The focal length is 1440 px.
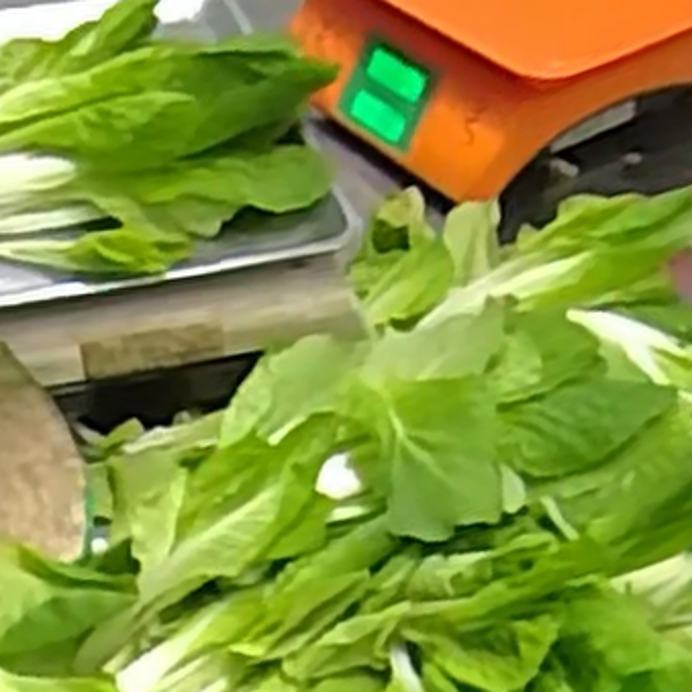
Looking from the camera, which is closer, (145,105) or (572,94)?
(145,105)

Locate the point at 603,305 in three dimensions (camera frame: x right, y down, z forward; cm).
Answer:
(14.5, -2.3, 83.4)

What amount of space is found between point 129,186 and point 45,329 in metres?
0.094

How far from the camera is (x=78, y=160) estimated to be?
0.800 meters

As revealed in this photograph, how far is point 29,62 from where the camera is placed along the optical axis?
0.865m

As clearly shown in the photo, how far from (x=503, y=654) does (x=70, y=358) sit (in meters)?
0.342

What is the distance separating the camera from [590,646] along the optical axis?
524 millimetres

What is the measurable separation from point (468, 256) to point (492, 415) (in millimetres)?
268

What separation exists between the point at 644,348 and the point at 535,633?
0.965ft

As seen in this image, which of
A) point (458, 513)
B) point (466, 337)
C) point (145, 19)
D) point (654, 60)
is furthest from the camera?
point (654, 60)

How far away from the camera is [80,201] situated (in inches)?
31.94

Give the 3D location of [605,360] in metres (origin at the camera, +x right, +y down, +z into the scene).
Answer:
(0.131, 0.008, 0.744)

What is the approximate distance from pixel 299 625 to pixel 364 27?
21.74 inches

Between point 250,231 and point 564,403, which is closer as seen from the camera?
point 564,403

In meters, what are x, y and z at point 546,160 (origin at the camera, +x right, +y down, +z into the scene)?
(0.144, -0.133, 1.068)

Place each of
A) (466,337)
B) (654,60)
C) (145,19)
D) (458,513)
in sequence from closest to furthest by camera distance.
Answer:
(458,513), (466,337), (145,19), (654,60)

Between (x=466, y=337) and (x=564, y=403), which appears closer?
(x=564, y=403)

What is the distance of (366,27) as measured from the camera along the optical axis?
1061mm

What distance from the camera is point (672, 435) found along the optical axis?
0.690 metres

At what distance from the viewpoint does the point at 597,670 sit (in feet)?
1.724

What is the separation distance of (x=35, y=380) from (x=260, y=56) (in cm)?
21.6

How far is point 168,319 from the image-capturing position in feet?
2.655

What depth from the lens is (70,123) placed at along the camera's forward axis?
31.30 inches
